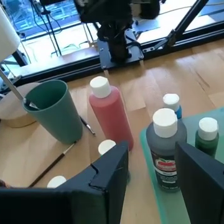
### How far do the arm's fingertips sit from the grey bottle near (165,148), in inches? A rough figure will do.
5 inches

